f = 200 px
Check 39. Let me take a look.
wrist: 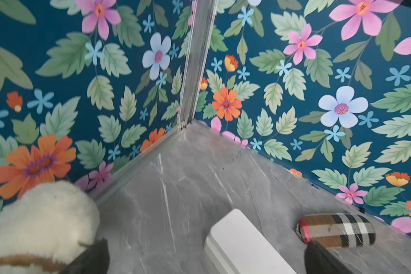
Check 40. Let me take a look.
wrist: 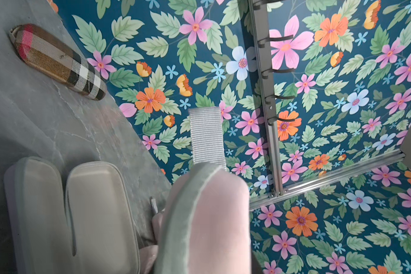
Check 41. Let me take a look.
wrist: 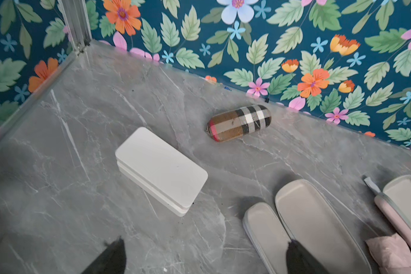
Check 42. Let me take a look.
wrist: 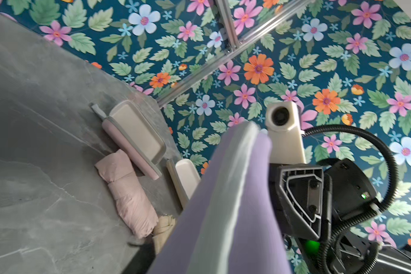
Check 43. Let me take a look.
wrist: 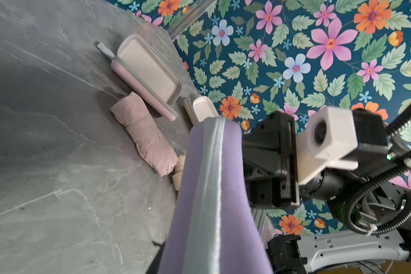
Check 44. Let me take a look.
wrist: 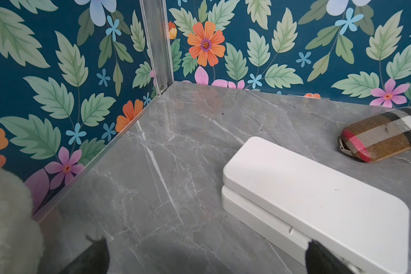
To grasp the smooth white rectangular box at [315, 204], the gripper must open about 0.08 metres.
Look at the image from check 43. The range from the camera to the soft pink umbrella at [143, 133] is 0.37 metres.
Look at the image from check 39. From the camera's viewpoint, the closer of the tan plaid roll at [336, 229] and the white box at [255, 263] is the white box.
